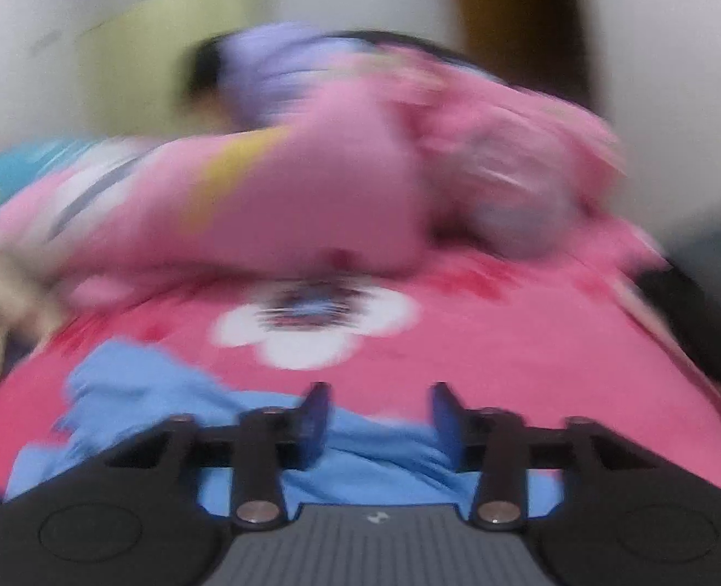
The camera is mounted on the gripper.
<question>How far from the camera would you say the surface at (578, 188) is (meters)? Digits only.</question>
<answer>0.556</answer>
<question>In this image, is the surface at (390, 185) over 1.1m away from the camera?</question>
<answer>no</answer>
<question>Please estimate how far the surface at (196, 330) lies from the surface at (578, 188). Report lengths in meters. Digits only.</question>
<answer>0.570</answer>
<question>Depth to the surface at (112, 209), please. Report lengths in meters. Digits only.</question>
<answer>0.540</answer>
<question>Let me know the depth of the surface at (196, 330). Report lengths in meters. Digits only.</question>
<answer>0.447</answer>
